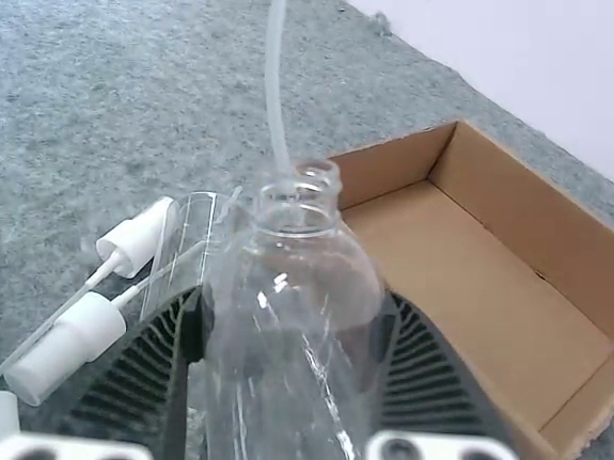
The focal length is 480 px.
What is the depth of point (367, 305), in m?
0.115
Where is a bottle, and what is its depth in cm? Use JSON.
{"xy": [295, 297], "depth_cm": 11.0}
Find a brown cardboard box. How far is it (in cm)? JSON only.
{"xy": [499, 256], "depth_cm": 30.5}
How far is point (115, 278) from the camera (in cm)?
22.0
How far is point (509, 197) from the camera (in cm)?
30.5
